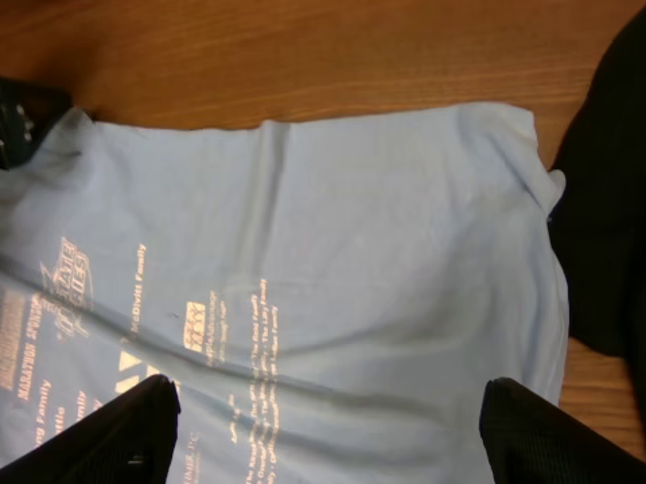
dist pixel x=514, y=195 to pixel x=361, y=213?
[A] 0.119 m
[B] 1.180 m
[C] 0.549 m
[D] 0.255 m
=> [A] 0.119 m
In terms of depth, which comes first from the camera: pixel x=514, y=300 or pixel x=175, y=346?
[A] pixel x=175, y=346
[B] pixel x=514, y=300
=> [B] pixel x=514, y=300
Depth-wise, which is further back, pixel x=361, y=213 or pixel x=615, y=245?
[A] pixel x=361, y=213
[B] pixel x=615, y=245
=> [A] pixel x=361, y=213
